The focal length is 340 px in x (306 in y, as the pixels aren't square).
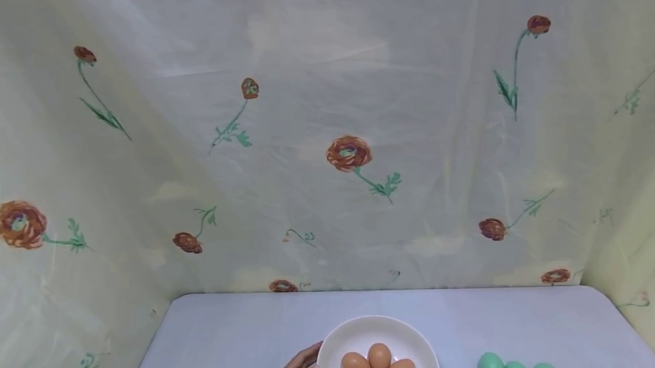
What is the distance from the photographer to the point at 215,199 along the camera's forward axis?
63.4 centimetres

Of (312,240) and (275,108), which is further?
(312,240)

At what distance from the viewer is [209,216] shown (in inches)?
26.13

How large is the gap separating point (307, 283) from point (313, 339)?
6.03 inches

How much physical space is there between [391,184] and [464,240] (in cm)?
22.5

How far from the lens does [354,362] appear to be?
58.7 centimetres

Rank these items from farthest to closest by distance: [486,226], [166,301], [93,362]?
1. [166,301]
2. [486,226]
3. [93,362]

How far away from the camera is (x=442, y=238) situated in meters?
0.680

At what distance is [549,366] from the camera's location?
22.93 inches

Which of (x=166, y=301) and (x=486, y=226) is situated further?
(x=166, y=301)

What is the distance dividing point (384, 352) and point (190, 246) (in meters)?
0.449

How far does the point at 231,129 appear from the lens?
53.1 cm

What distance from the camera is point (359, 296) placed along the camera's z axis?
78.2cm

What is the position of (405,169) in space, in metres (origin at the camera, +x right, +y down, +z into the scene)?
(0.134, -0.027, 0.586)

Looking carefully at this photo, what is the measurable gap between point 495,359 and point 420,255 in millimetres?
248

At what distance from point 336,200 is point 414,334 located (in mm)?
306

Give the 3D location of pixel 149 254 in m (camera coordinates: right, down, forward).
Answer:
(-0.356, 0.158, 0.687)

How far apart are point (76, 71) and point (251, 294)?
0.583m

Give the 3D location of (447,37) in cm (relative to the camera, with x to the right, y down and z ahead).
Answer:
(16.1, -21.5, 46.7)

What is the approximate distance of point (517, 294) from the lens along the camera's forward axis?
2.483 ft

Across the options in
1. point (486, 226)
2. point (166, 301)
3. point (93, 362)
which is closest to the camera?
point (93, 362)

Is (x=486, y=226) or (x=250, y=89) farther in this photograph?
(x=486, y=226)

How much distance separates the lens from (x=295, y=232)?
67.7cm
